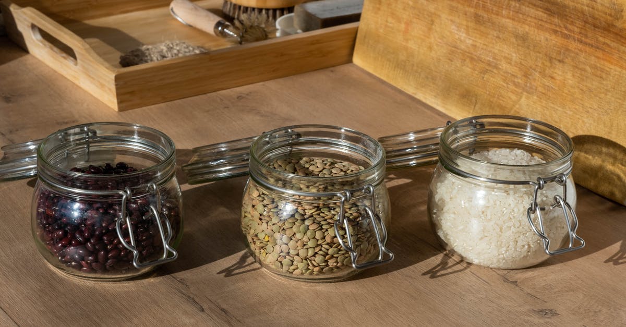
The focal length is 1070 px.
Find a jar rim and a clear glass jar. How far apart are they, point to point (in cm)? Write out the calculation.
Jar rim: at (119, 124), depth ≈ 78.9 cm
Clear glass jar: at (106, 200), depth ≈ 71.9 cm
Gap in the image plane ≈ 5.4 cm
Depth gap = 78.9 - 71.9 = 7.0 cm
Total distance = √(gap in the image plane² + depth gap²) = √(5.4² + 7.0²) = 8.8 cm
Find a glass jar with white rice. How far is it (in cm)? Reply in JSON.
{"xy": [504, 192], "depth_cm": 74.6}
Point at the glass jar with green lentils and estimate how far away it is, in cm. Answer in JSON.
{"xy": [316, 203], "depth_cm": 72.2}
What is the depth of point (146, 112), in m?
0.989
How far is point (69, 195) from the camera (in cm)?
72.0
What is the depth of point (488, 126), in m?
0.824
